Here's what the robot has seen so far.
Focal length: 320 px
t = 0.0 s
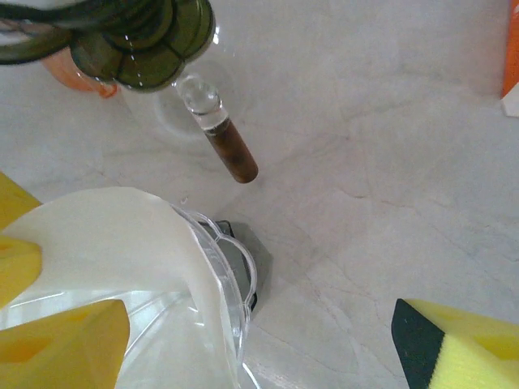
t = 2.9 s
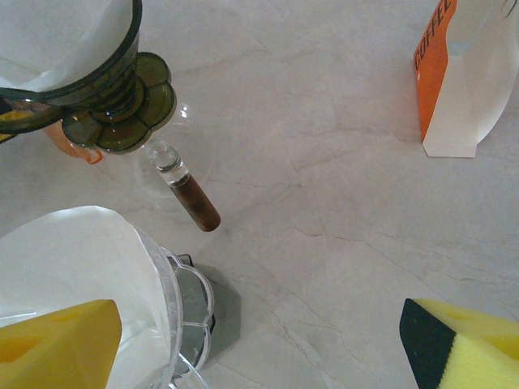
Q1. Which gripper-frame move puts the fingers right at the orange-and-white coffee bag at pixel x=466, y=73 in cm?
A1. 23.1 centimeters to the right, then 4.0 centimeters up, then 30.7 centimeters forward

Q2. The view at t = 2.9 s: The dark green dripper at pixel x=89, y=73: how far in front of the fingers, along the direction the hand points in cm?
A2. 12.2 centimeters

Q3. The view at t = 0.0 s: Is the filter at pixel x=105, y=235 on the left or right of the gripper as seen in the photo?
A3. Left

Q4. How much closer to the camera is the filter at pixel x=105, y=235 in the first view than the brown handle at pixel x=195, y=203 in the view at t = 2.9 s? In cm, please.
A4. 13.7 centimeters

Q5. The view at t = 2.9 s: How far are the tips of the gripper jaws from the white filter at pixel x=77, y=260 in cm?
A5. 11.3 centimeters

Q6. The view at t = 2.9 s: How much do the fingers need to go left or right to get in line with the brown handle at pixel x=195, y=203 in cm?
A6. 5.4 centimeters to the left

